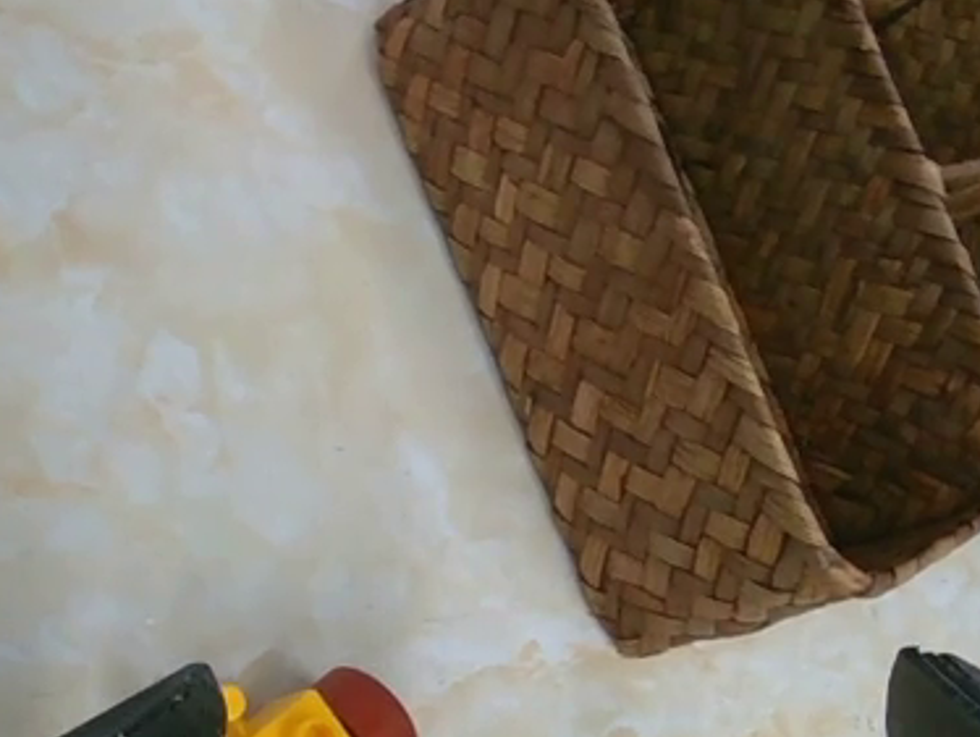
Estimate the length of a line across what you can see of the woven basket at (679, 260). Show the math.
Real size ≈ 13.3 cm
Edges: (486, 329), (924, 154)
Size in the image = sqrt((924 - 486)^2 + (329 - 154)^2) = 472 px
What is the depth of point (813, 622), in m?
0.365
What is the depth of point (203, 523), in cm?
24.8
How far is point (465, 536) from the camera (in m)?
0.289
